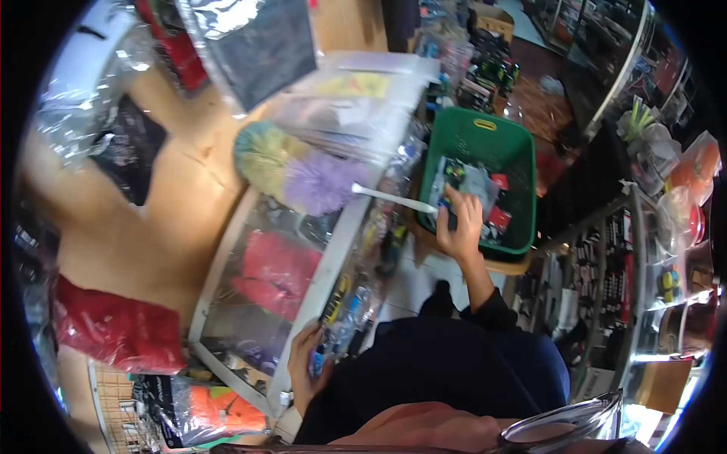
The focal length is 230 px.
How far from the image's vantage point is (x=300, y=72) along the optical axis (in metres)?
0.228

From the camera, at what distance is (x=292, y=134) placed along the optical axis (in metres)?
0.487

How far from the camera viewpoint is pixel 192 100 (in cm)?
29.7

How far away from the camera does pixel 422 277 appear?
1.416m

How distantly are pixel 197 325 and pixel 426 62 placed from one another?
932mm

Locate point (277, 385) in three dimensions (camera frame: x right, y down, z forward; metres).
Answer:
(-0.185, 0.304, 0.348)

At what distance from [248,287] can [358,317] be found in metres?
0.504

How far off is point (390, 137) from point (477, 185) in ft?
2.015

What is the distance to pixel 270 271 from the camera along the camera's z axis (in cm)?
46.9

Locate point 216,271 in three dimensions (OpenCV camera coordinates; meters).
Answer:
(-0.368, 0.102, 0.453)

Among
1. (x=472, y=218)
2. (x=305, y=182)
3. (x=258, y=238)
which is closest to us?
(x=472, y=218)

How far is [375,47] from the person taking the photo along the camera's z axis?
2.926ft

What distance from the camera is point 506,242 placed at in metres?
0.817

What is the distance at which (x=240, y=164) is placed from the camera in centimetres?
48.2

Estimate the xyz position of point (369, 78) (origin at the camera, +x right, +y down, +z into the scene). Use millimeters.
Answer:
(-9, -394, 519)

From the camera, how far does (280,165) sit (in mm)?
422

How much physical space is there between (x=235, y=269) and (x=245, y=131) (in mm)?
335

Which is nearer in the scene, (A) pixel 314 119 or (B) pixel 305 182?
(B) pixel 305 182

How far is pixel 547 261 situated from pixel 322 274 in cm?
111.2

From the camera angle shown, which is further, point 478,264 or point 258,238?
point 258,238

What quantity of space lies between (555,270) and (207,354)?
1.321 m

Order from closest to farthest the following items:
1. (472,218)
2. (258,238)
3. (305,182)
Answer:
1. (472,218)
2. (305,182)
3. (258,238)
